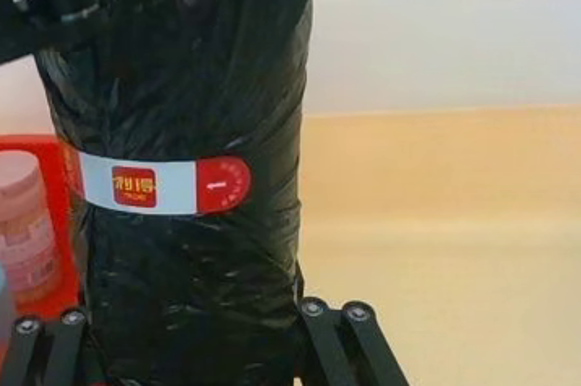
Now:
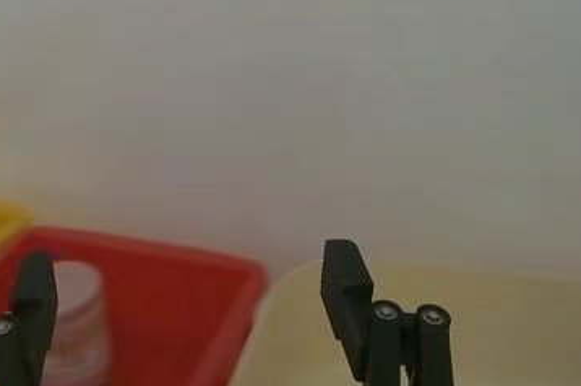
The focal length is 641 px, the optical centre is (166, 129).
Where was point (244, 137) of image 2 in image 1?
hidden
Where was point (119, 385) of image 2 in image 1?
[64, 270]
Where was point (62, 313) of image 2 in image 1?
[4, 188]
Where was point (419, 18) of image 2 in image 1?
out of view
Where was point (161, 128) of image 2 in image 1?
hidden
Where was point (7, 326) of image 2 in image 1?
on the gripper
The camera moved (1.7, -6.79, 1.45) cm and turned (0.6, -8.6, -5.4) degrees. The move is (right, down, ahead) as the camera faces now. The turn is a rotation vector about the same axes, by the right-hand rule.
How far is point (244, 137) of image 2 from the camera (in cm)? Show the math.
In image 1: hidden, so can't triangulate
Depth by eye ≈ 42.9 cm
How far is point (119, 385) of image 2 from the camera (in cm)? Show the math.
In image 1: (64, 270)
Lens distortion: small
Corrected for the turn = (64, 270) rotated by (-0.6, 8.6, 5.4) degrees = (148, 269)
Shift in y = 269 - 385 = -116 px
Pixels from centre = 269 - 129 = 140 px
Depth = (focal length · move down - pixels from centre · move ahead) / shift = (641 · (-6.79) - 140 · 1.45) / (-116) = (-4352.39 - 203) / (-116) = -4555.39 / (-116) = 39.3 cm
